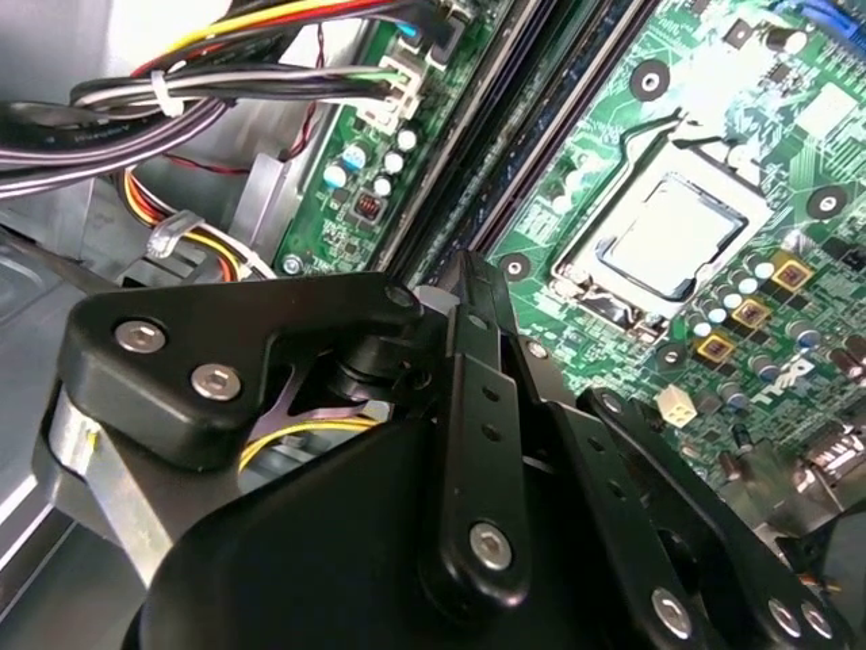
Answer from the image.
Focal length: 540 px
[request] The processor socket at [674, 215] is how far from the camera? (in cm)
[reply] The depth is 18.0 centimeters.
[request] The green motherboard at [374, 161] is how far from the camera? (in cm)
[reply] The depth is 18.3 centimeters.
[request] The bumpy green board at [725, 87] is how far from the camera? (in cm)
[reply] The depth is 16.2 centimeters.
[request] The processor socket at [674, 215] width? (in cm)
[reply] 7.1 centimeters or so.
